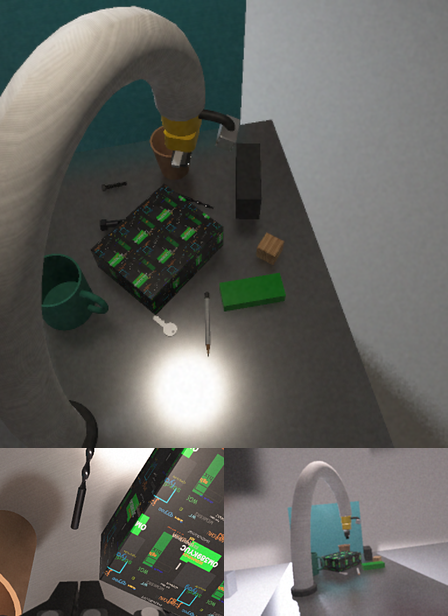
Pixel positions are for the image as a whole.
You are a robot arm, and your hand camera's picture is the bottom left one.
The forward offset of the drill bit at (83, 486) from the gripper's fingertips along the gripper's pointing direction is 11.8 cm.
